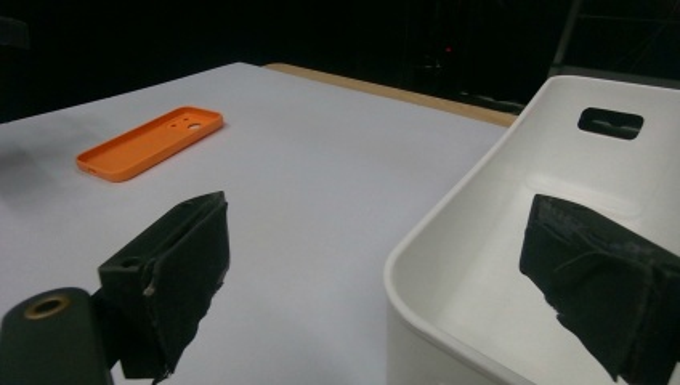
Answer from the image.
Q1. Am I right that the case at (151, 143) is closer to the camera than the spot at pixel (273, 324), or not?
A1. no

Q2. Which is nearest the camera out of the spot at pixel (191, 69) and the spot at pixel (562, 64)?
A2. the spot at pixel (191, 69)

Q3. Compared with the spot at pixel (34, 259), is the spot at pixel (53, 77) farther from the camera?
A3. yes

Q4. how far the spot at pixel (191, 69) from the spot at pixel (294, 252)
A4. 115.0 cm

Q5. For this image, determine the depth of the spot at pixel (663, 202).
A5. 25.6 cm

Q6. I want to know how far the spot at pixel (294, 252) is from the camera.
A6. 25.5 cm

